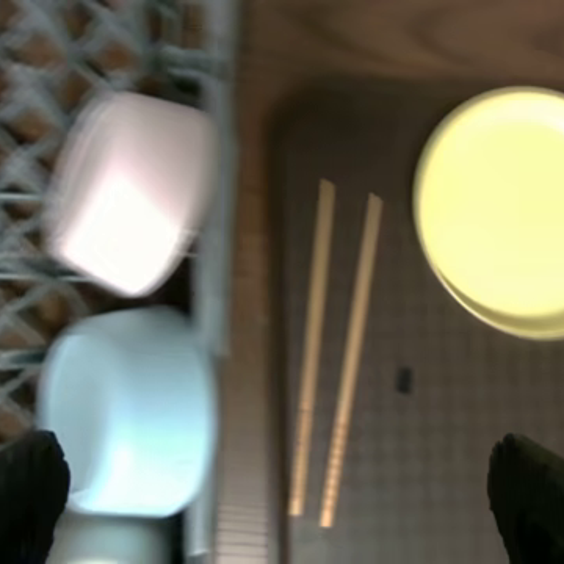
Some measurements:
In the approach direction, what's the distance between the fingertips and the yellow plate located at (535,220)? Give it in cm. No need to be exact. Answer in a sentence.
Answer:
For the fingertips to be even with the yellow plate located at (535,220), the arm must advance 30 cm.
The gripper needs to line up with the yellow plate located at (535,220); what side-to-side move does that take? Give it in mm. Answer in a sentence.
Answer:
With respect to the gripper tips, the lateral displacement of the yellow plate located at (535,220) is 201 mm to the right.
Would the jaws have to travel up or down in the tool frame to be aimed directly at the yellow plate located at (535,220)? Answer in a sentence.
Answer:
In the gripper's frame, the vertical direction toward the yellow plate located at (535,220) is down.
